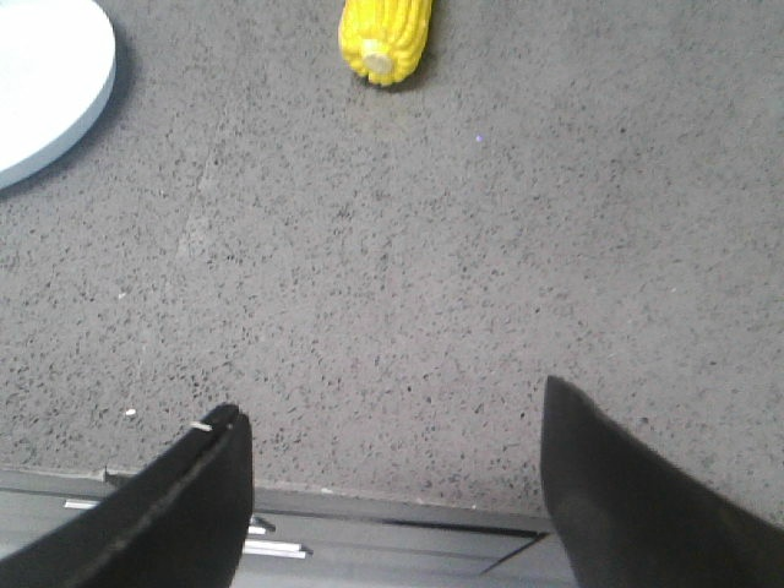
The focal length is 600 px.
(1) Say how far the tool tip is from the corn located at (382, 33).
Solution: 284 millimeters
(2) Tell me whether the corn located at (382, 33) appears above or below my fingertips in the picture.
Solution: above
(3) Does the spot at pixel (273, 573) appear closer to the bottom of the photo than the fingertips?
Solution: yes
